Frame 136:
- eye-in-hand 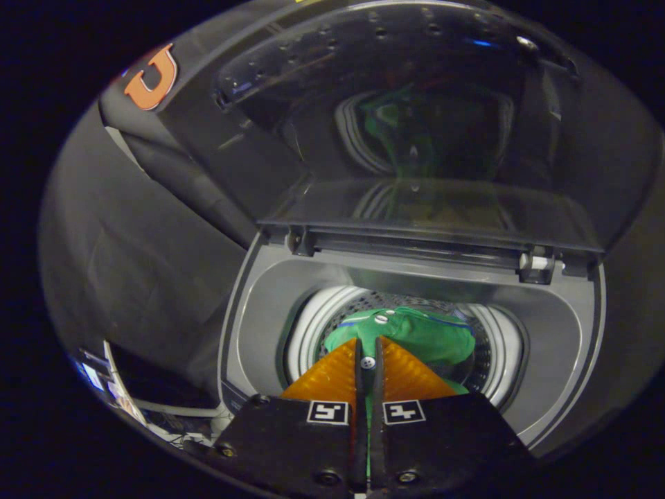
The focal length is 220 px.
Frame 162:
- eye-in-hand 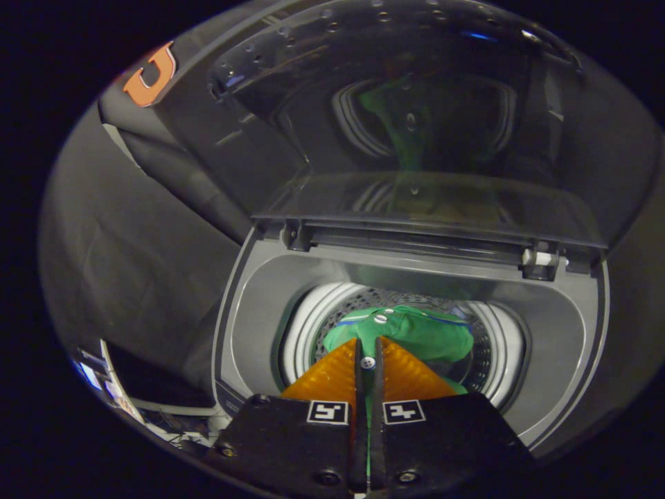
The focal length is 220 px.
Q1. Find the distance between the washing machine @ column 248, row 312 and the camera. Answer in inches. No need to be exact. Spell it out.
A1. nine inches

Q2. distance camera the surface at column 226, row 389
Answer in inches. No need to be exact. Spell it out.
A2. seven inches

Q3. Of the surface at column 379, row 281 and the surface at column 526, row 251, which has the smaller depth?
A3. the surface at column 526, row 251

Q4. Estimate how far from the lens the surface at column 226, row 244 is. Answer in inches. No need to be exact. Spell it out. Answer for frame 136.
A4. thirty-five inches

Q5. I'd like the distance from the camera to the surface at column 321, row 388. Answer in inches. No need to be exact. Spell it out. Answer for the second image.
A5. three inches

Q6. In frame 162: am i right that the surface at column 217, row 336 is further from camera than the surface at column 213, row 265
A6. no

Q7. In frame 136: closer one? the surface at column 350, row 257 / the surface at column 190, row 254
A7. the surface at column 350, row 257

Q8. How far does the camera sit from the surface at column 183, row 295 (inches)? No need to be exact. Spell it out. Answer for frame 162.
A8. thirty-four inches

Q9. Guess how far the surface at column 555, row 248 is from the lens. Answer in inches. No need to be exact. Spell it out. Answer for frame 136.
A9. four inches

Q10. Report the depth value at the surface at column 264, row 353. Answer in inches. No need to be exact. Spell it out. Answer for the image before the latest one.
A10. nine inches

